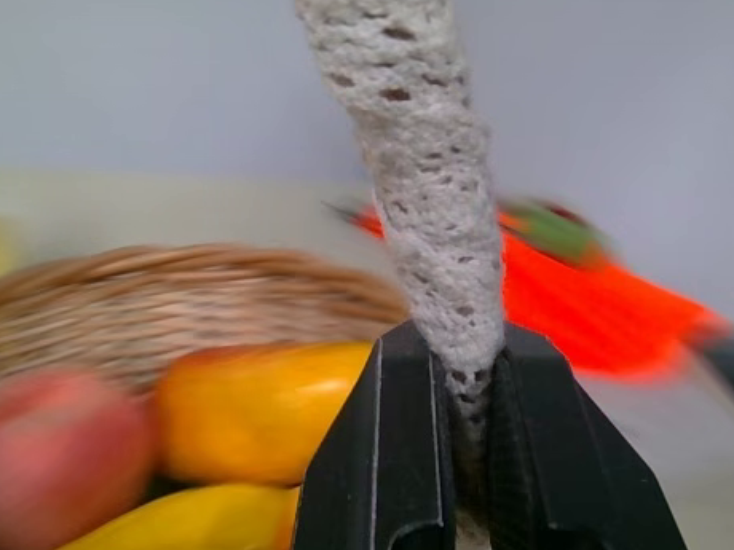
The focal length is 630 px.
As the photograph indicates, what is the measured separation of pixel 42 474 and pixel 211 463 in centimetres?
5.0

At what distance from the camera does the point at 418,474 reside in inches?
2.40

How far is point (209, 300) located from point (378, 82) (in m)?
0.203

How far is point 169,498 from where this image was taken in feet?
0.604

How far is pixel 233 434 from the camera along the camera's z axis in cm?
20.4

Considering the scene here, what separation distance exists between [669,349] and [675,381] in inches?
0.99

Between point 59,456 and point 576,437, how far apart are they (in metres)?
0.162

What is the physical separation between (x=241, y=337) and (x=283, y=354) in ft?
0.160

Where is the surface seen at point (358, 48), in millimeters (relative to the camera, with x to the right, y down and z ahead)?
(-1, -23, 65)

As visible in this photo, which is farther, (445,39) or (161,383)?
(161,383)

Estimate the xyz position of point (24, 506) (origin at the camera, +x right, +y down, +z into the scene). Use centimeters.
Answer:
(-9.5, 6.4, 17.3)

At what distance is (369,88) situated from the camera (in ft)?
0.215

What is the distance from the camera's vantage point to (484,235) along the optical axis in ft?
0.237

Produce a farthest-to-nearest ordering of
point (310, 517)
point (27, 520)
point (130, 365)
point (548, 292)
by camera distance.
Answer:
point (548, 292) → point (130, 365) → point (27, 520) → point (310, 517)

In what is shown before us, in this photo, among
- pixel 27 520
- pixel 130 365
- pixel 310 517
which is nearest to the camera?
pixel 310 517

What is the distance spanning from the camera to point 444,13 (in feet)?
0.216

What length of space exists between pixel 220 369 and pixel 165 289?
0.059m

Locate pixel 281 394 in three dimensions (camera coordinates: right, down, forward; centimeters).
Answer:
(-2.7, 3.9, 20.2)

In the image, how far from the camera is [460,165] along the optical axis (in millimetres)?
69

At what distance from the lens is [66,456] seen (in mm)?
179

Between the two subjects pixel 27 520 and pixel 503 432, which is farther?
pixel 27 520

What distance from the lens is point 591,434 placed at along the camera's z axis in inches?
2.55

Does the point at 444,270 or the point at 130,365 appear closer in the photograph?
the point at 444,270
